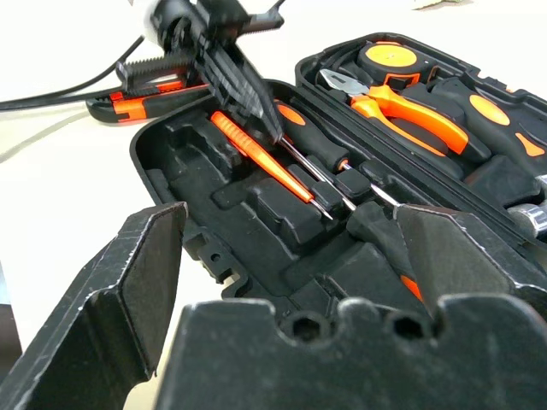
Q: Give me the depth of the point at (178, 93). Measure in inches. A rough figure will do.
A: Roughly 11 inches from the viewpoint.
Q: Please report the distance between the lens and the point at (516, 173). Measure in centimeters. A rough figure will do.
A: Estimated at 22 centimeters.
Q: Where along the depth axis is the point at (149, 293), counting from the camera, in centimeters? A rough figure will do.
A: Roughly 7 centimeters from the viewpoint.
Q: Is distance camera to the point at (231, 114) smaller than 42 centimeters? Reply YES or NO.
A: YES
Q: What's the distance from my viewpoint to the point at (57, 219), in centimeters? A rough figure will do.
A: I'd say 22 centimeters.
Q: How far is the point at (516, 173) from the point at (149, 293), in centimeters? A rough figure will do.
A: ~24 centimeters
